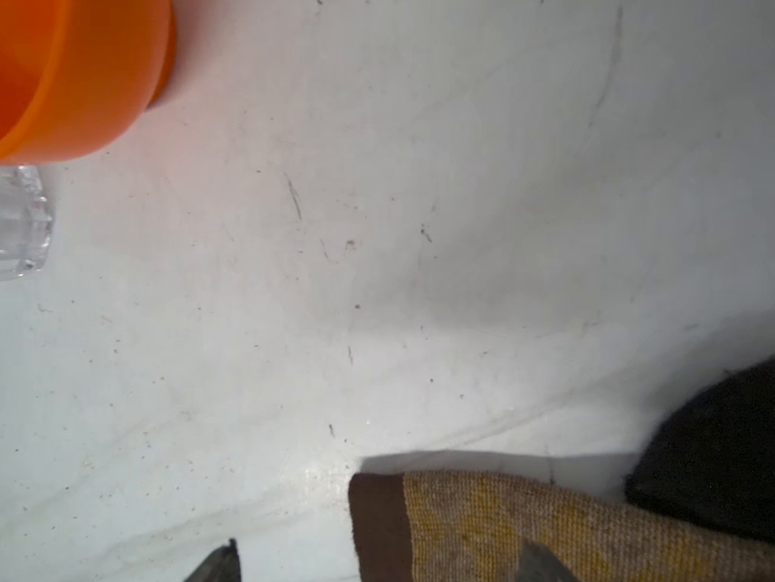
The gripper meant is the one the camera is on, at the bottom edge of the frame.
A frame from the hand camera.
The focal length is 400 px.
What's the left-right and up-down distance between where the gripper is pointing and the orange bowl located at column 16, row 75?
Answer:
13.9 centimeters to the left / 10.6 centimeters up.
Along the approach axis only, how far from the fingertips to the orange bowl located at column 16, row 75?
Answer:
11.4 centimeters.
